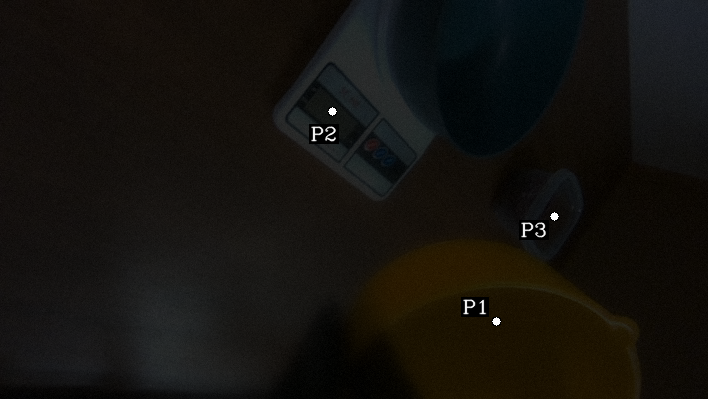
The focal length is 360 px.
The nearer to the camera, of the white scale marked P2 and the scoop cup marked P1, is the scoop cup.
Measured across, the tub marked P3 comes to 11.4 cm.
